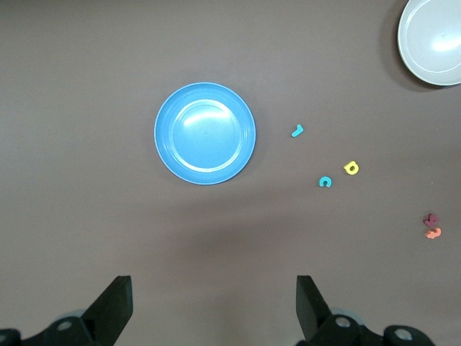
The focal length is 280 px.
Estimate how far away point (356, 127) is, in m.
0.567
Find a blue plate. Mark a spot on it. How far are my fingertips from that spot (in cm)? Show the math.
Where the fingertips would meet: pixel (215, 281), depth ≈ 16.4 cm
Blue plate: pixel (204, 129), depth ≈ 56.0 cm
Forward = object depth - fingertip depth = 56.0 - 16.4 = 39.6 cm
Right of the fingertips ≈ -4.7 cm
Down from the fingertips ≈ -15.6 cm
Straight-line distance = √(forward² + right² + down²) = √(39.6² + (-4.7)² + (-15.6)²) = 42.8 cm
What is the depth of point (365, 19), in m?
0.534
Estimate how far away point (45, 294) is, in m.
0.618
